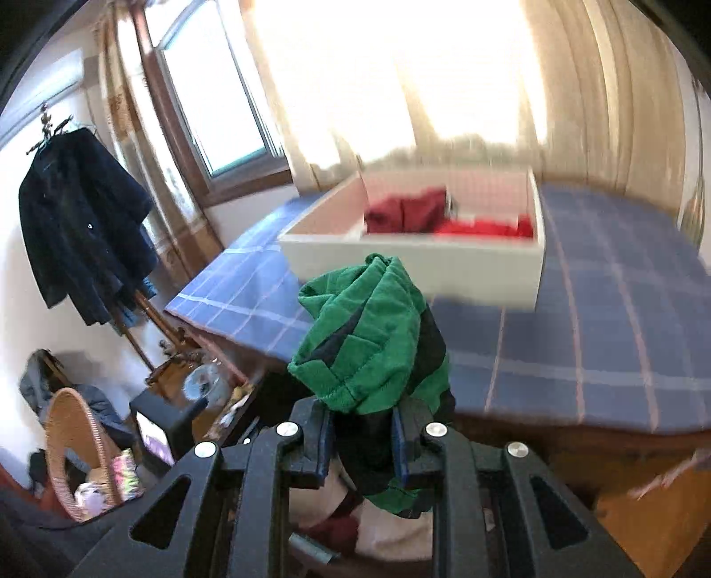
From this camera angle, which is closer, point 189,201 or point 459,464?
point 459,464

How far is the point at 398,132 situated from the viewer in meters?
0.575

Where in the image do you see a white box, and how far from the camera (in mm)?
(413,261), 307 mm

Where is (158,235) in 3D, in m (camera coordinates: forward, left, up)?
(1.168, 1.099, 0.383)

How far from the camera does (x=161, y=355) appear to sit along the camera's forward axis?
4.131ft

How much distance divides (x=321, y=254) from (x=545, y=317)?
0.293 metres

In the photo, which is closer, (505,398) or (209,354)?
(505,398)

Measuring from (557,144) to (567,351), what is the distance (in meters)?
0.501

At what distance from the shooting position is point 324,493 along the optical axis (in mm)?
268

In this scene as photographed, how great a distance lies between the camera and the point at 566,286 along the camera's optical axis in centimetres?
25.5

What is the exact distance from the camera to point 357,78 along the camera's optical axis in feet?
1.616

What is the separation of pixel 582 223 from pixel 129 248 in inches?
56.83

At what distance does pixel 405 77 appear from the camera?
17.60 inches

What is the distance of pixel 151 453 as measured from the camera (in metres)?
0.176

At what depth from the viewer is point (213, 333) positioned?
1.290 feet

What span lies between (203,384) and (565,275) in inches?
54.85

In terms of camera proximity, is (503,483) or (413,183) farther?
(413,183)

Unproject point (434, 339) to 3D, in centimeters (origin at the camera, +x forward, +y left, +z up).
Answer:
(11.7, -3.3, -1.5)
